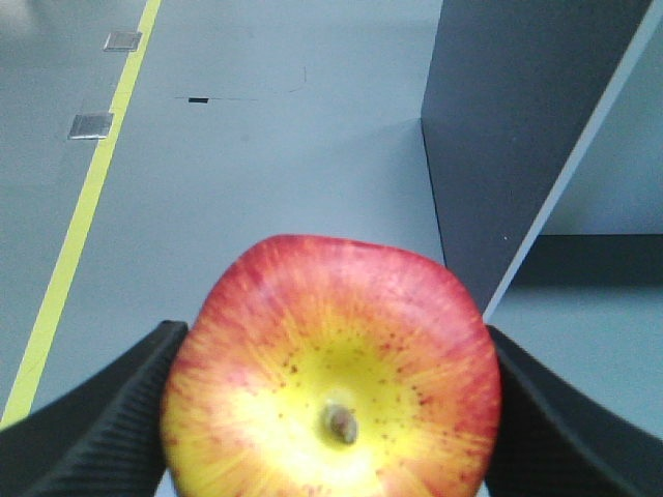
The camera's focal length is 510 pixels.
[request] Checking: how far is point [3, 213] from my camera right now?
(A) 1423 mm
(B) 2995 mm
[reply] A
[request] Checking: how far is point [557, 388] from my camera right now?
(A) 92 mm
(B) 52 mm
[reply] A
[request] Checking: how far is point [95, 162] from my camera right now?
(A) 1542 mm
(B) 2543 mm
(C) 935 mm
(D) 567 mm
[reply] A
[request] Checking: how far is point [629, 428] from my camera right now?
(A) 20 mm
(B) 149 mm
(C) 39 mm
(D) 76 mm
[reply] D
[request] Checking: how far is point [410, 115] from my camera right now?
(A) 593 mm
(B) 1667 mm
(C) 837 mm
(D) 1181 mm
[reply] B
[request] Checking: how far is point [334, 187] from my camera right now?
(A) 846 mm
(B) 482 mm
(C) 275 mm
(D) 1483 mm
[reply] D
